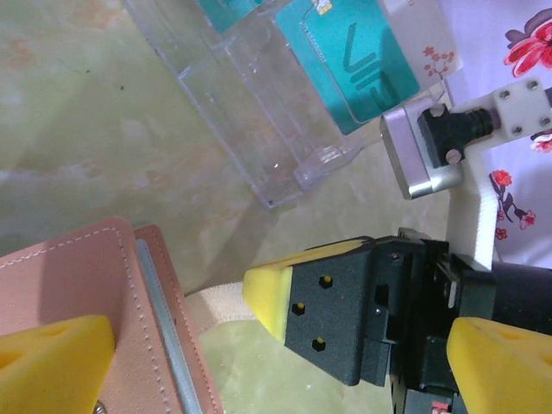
Give me the depth of pixel 216,28. [metres] around 0.198 metres
Compute the depth of pixel 419,395 in camera coordinates. [metres] around 0.114 metres
What distance separates pixel 43,390 from the camera? [metres] around 0.066 metres
